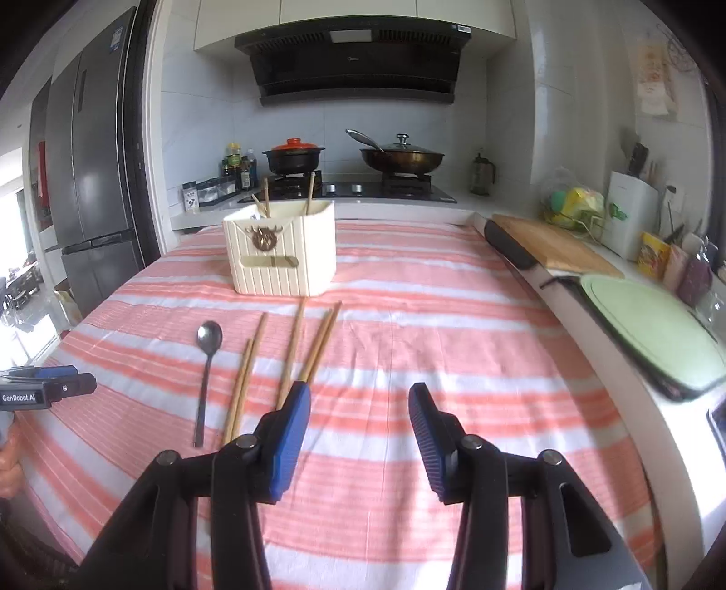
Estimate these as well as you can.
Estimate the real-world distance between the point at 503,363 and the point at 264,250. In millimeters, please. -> 352 millimeters
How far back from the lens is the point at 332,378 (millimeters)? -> 283 millimeters
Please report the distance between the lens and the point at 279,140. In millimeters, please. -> 1155 millimeters
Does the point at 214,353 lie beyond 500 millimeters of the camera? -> no
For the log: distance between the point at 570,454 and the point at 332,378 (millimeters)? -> 254 millimeters
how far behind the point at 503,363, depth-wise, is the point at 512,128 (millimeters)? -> 489 millimeters
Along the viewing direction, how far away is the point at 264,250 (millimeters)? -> 381 millimeters
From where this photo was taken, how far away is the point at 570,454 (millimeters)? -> 177 millimeters
